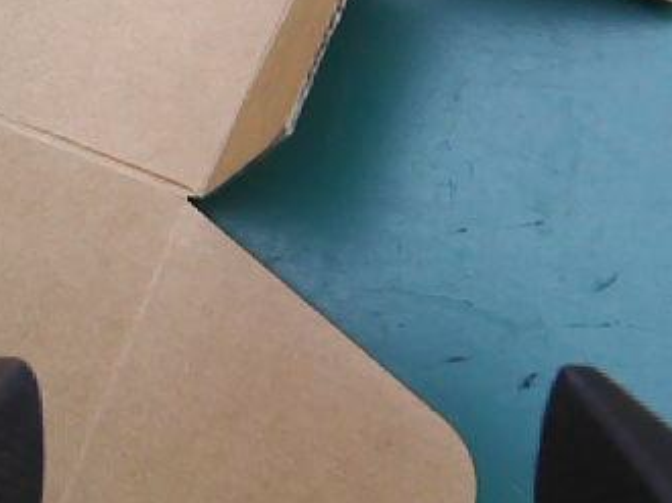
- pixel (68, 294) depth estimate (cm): 28.4
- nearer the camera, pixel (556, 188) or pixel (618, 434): pixel (618, 434)
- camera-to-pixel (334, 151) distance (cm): 28.2
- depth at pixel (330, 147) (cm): 28.3
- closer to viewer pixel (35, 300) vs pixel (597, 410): pixel (597, 410)
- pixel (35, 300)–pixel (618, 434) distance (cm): 21.3
